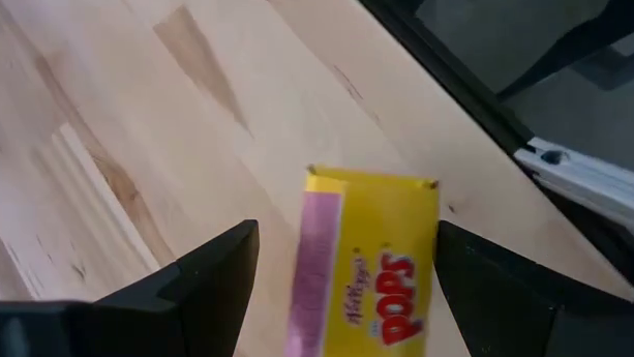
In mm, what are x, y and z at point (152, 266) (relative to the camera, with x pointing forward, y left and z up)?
(240, 118, -63)

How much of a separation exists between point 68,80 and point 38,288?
163 millimetres

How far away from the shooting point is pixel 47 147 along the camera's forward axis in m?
0.26

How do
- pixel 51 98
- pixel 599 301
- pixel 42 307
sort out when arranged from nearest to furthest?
pixel 42 307
pixel 599 301
pixel 51 98

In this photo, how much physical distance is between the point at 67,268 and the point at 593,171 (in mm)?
358

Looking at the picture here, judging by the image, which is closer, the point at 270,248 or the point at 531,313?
the point at 531,313

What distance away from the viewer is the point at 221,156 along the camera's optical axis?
0.25 meters

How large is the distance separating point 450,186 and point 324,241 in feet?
0.51

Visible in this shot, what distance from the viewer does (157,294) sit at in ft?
0.20

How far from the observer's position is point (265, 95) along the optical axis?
255 millimetres

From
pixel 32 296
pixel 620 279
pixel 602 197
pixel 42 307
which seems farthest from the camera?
pixel 32 296

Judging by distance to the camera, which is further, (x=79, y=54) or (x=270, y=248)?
(x=79, y=54)

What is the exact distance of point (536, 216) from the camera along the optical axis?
22.5 centimetres

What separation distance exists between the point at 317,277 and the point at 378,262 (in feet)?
0.07

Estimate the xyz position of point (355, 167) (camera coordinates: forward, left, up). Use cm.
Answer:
(24.1, -2.8, 0.8)

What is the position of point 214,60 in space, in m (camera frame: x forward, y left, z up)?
(0.264, 0.081, 0.093)

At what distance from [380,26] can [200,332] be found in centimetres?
25.3

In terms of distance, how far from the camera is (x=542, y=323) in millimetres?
62

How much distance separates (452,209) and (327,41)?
156 mm

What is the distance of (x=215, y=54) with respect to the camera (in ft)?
0.87

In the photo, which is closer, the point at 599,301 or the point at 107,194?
the point at 599,301

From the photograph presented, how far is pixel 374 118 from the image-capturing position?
0.25 m

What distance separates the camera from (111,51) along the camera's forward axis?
0.27 meters
